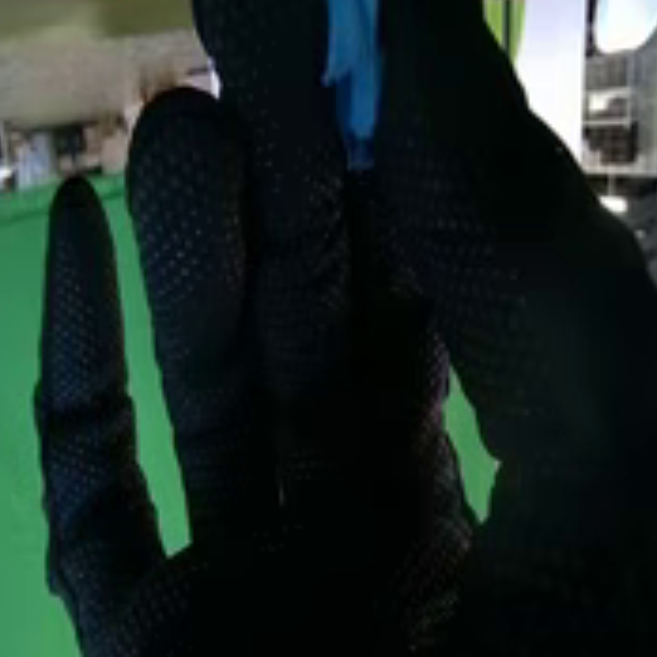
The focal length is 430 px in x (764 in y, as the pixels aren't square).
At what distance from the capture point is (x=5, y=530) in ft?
2.505

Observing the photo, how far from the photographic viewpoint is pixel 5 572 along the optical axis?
30.38 inches

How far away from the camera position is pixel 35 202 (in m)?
0.753

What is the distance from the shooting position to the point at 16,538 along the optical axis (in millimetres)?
773

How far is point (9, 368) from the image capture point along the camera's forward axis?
0.739 metres

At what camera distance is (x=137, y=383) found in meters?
0.833

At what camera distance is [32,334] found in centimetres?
75.1

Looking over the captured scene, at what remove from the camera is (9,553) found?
0.770 meters

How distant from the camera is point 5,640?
0.783 m
